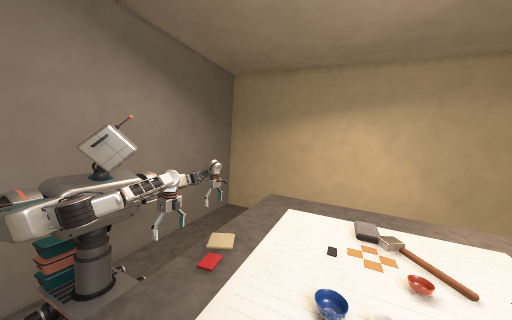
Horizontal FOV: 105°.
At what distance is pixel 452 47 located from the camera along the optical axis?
7.838 ft

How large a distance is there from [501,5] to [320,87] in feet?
6.384

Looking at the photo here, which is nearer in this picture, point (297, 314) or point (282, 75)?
point (297, 314)

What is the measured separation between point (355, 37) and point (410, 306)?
2586 mm

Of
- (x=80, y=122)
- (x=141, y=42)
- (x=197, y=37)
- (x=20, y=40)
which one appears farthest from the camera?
(x=197, y=37)

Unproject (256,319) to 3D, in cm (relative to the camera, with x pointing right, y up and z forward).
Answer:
(0.2, -59.1, 72.5)

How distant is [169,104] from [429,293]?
2923 millimetres

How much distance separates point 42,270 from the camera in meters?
1.036

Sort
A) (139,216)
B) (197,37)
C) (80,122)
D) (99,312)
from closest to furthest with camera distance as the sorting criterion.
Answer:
(99,312) < (80,122) < (139,216) < (197,37)

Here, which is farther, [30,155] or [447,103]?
[447,103]

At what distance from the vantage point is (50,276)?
1.049 metres

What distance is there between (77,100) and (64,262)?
1362mm

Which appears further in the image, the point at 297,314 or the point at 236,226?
the point at 236,226

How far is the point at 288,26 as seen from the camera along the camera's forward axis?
7.109 ft

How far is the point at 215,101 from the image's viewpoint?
3515 millimetres

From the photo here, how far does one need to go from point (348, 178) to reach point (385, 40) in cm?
196.8

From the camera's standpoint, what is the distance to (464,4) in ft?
5.507

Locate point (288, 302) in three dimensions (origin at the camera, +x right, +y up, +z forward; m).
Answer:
(0.134, -0.589, 0.810)

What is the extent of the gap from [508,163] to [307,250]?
3.212 meters

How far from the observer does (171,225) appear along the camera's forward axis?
9.407ft

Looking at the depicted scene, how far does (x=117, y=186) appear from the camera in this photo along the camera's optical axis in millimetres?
1005

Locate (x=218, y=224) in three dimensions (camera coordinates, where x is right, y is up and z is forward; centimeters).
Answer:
(-61.9, -106.5, 323.2)

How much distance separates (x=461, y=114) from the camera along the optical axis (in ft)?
8.659
